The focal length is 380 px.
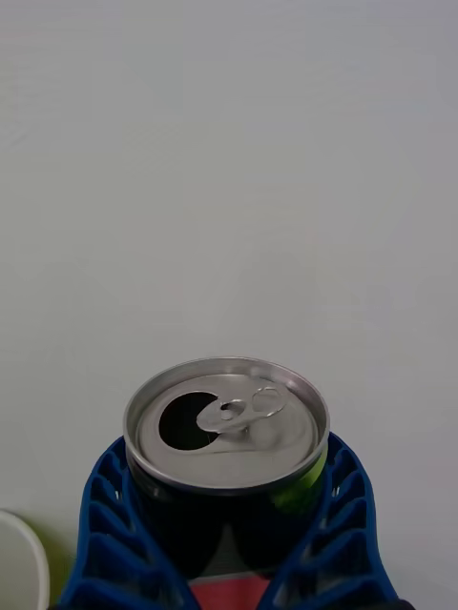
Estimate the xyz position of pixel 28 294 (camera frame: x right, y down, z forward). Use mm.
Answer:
(-112, -8, 212)

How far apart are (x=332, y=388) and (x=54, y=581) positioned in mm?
258

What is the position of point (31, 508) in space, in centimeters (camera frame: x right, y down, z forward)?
(-15.1, 15.6, 28.8)

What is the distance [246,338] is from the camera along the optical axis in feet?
0.671

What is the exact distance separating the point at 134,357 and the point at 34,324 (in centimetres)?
6.2

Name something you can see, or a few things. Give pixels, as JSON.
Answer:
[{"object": "can", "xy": [227, 448]}]

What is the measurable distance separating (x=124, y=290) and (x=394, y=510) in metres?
0.220

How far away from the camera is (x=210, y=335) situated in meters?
0.207

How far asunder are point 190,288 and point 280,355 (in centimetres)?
6.1

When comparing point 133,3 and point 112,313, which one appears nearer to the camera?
point 133,3

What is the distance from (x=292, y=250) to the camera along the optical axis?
0.184 meters

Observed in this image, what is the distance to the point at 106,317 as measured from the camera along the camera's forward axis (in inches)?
8.30

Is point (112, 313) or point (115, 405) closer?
point (112, 313)

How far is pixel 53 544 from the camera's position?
0.950 ft

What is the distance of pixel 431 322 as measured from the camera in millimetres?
189

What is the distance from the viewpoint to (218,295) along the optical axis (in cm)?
19.7

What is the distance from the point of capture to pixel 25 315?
8.56 inches
